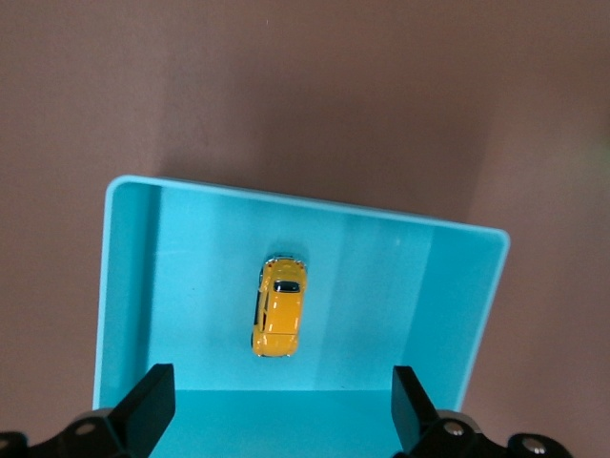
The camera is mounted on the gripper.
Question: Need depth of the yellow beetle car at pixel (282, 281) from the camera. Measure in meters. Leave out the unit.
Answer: 0.344

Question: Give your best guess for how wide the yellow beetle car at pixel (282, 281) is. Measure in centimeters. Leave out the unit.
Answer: 4.4

